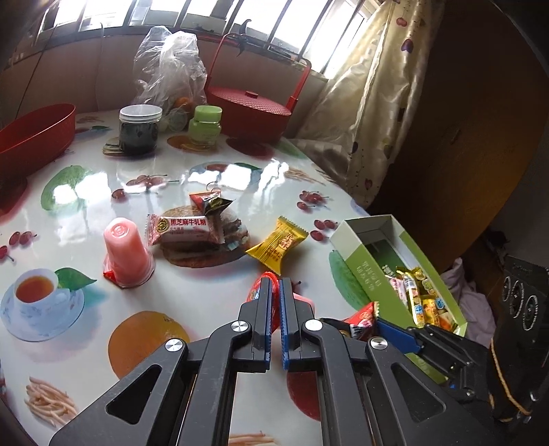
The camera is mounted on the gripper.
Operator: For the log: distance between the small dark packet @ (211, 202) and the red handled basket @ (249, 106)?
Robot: approx. 27.0 cm
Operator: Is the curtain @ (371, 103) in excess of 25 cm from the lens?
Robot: yes
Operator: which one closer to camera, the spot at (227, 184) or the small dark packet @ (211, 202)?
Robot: the small dark packet @ (211, 202)
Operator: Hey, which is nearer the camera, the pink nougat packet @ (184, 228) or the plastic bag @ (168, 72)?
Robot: the pink nougat packet
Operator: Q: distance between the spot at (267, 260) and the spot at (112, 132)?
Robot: approx. 35.9 cm
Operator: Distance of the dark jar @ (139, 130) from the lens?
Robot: approx. 23.6 cm
